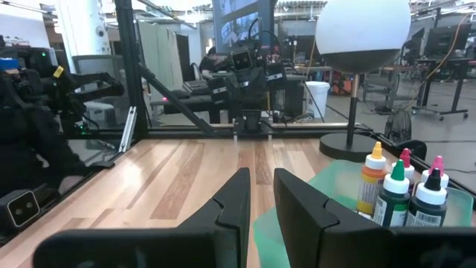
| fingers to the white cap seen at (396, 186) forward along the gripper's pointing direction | 0.163 m |
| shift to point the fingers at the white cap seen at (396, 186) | right: 0.187 m; down: 0.109 m |
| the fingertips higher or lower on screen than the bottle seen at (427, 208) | higher |
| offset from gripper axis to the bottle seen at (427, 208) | right: 0.211 m; down: 0.122 m |
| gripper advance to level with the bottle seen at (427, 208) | 0.137 m |
